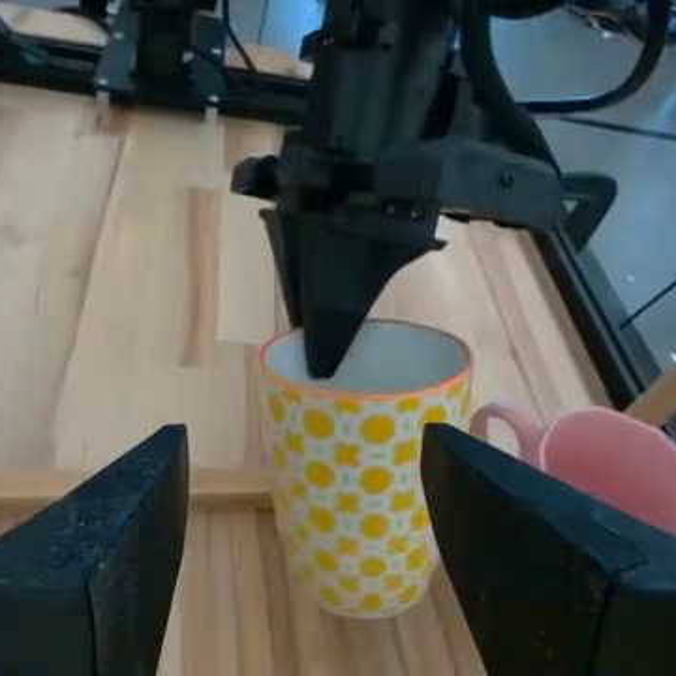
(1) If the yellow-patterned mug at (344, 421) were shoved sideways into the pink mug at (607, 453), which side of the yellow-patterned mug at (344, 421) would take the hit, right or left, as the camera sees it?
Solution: Right
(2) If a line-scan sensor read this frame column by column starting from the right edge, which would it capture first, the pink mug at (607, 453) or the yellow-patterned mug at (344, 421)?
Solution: The pink mug
